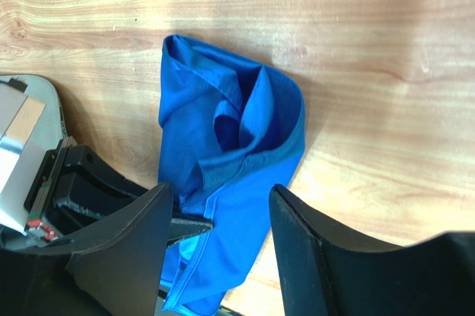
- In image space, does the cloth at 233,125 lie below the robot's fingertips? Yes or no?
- No.
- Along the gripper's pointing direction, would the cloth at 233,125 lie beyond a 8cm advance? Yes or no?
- No.
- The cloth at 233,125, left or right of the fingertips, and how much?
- Right 0.9cm.
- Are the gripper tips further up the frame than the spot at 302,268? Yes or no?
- Yes.
